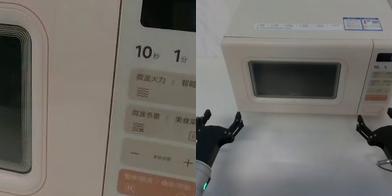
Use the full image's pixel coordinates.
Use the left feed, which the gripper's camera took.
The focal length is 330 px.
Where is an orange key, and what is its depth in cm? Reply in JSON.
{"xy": [156, 186], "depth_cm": 25.2}
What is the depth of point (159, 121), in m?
0.233
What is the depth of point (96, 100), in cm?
24.0
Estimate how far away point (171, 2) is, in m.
0.203
